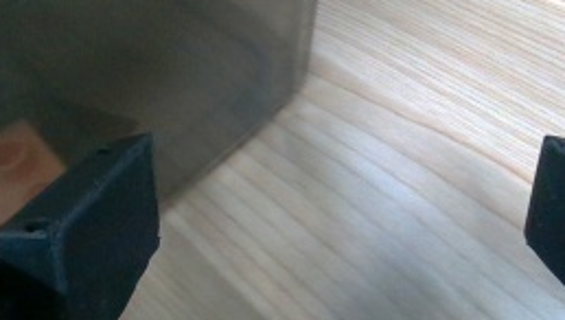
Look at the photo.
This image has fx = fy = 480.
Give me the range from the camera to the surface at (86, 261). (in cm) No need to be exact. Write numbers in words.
Seven centimetres

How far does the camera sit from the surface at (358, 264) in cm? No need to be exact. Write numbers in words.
Thirteen centimetres

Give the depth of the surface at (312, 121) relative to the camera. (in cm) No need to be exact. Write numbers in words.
Fifteen centimetres

